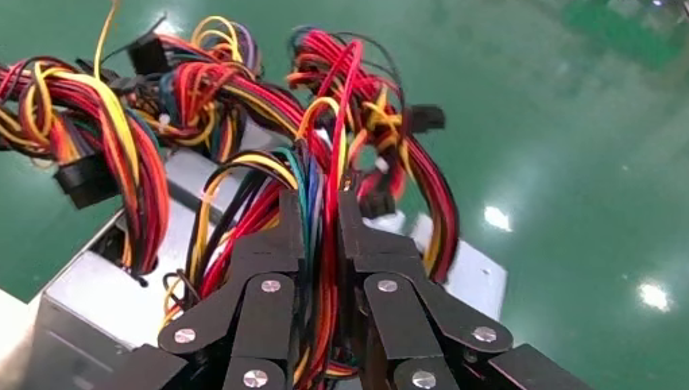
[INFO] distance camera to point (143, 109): 0.289 m
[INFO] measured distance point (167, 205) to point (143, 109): 0.066 m
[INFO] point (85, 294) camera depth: 0.242 m
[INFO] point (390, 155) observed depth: 0.302 m
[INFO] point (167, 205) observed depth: 0.250 m
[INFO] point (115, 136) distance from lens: 0.236 m
